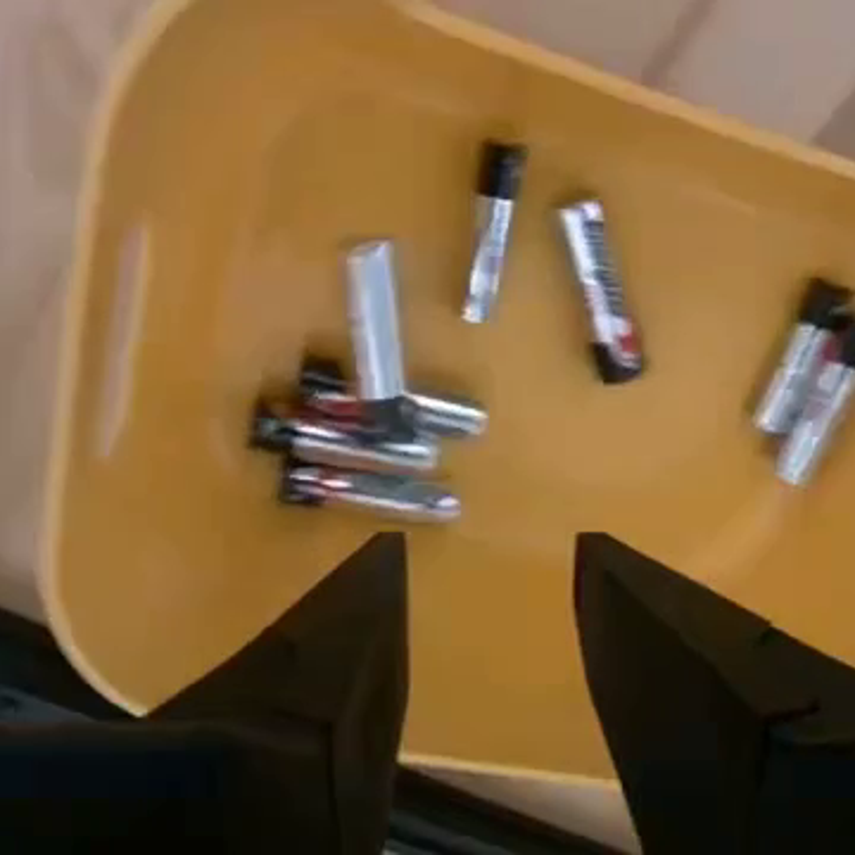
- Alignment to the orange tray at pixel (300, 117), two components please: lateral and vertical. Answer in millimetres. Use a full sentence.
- You point straight at the orange tray after moving 38mm to the left and 64mm up.
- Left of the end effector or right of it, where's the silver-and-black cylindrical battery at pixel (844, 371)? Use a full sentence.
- To reach the silver-and-black cylindrical battery at pixel (844, 371), the hand has to go right.
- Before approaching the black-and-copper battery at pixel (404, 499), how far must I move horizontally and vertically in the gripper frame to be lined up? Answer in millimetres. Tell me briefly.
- The gripper should go 14mm to the left and 32mm down.
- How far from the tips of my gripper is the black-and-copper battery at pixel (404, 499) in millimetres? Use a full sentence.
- The distance from the fingertips to the black-and-copper battery at pixel (404, 499) is 100mm.
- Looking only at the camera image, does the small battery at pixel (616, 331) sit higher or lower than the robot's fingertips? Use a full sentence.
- In the camera image, the small battery at pixel (616, 331) appears higher than the robot's fingertips.
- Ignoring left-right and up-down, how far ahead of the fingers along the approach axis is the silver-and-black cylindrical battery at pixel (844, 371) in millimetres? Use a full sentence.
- Counting only the direction the gripper points, the silver-and-black cylindrical battery at pixel (844, 371) is ahead of the jaw tips by 102mm.
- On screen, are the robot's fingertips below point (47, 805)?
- No.
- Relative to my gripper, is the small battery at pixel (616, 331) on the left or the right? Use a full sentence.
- Relative to my fingers, the small battery at pixel (616, 331) is on my right.
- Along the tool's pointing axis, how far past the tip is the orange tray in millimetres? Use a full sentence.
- The axial distance from the jaws to the orange tray is 95mm.
